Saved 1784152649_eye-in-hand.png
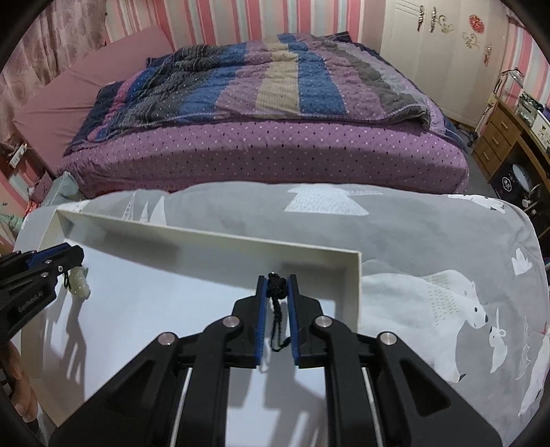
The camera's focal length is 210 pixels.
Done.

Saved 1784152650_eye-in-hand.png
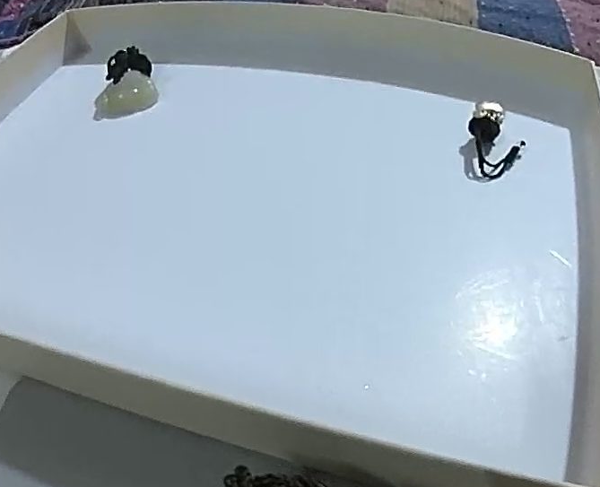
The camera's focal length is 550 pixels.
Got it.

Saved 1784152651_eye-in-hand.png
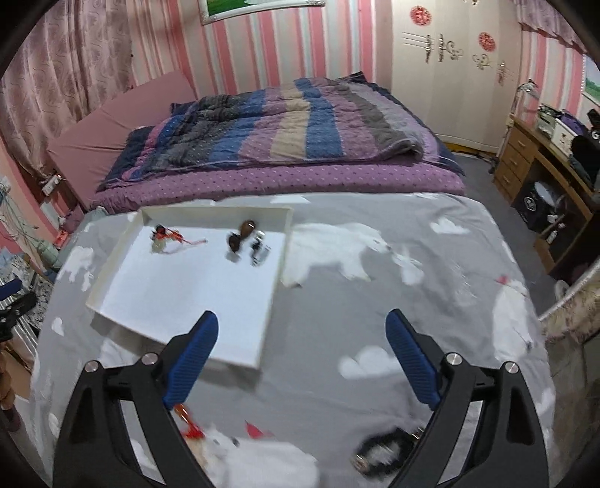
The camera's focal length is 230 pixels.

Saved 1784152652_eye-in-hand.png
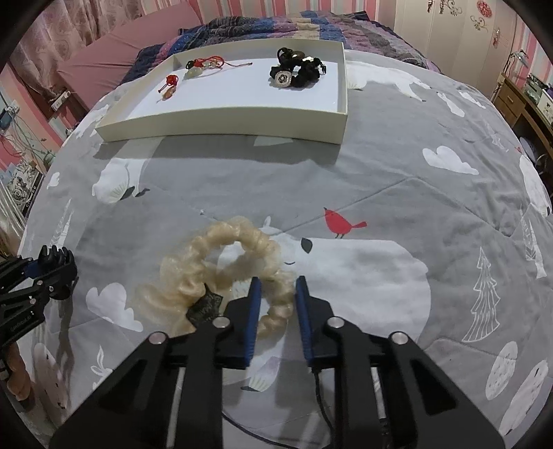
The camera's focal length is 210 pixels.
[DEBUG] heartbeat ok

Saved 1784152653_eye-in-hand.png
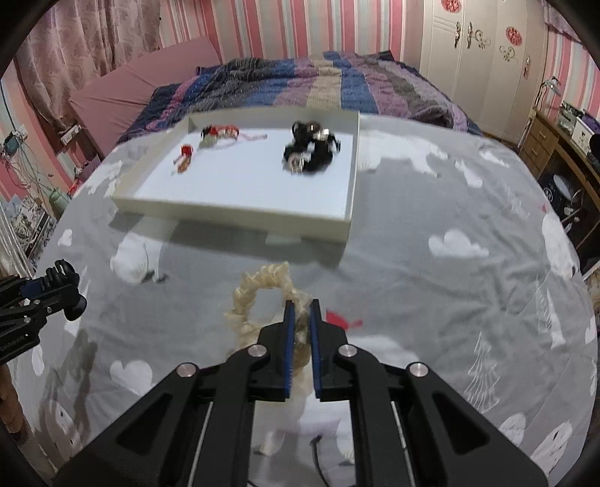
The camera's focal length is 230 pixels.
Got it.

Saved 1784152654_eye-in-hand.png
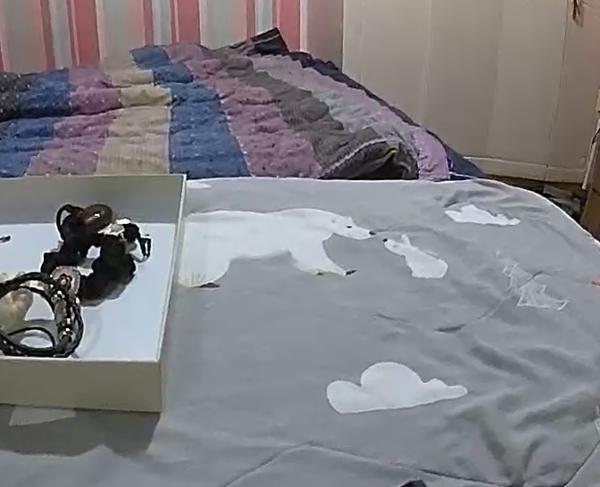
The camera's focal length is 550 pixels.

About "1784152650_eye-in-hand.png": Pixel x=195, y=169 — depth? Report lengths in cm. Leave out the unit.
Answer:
24.9
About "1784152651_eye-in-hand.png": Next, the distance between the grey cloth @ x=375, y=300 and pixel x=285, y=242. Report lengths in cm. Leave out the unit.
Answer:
14.9
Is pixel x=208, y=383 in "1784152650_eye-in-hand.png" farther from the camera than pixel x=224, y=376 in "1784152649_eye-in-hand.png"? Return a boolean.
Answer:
True
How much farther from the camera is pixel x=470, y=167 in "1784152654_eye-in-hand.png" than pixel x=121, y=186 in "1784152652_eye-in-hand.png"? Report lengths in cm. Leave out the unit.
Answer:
114.4
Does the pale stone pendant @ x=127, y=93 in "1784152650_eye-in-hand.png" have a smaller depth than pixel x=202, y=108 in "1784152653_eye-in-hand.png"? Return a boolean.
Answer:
True
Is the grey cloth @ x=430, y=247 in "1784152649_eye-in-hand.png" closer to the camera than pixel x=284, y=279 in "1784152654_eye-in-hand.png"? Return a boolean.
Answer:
True
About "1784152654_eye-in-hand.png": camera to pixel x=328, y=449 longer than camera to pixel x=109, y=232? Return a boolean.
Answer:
False
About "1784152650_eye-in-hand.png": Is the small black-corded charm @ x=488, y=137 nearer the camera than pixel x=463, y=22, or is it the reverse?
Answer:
small black-corded charm @ x=488, y=137
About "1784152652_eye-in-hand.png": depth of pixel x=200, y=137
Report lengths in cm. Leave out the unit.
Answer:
19.5
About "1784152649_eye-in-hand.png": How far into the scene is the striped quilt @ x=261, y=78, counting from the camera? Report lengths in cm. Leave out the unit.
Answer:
80.2
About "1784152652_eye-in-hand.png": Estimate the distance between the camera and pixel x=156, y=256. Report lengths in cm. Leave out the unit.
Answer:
14.5
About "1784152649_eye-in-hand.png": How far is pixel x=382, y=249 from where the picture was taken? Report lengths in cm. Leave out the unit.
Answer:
15.3
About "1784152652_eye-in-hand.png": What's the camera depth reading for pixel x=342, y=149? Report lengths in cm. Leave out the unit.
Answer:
17.2
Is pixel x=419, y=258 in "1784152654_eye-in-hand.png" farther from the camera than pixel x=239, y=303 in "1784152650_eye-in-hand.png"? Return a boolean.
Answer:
True
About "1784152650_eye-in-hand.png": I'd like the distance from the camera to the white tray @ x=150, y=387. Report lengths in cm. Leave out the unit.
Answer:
13.9
